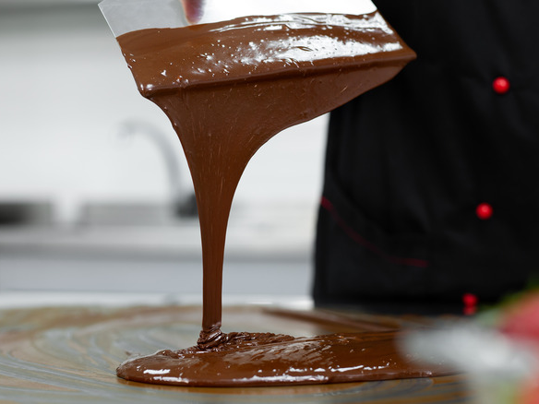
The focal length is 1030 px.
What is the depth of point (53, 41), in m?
2.76
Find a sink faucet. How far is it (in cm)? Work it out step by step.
Location: (169, 162)
Opposite edges: (135, 119), (196, 217)
Size in pixels = sqrt((196 - 135)^2 + (217 - 119)^2) = 115 px
True size ≈ 29.0 cm
Depth = focal length * true size / size in pixels = 1030 * 29.0 / 115 = 259.7 cm
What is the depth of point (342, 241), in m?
1.33
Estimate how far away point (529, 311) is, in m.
0.62
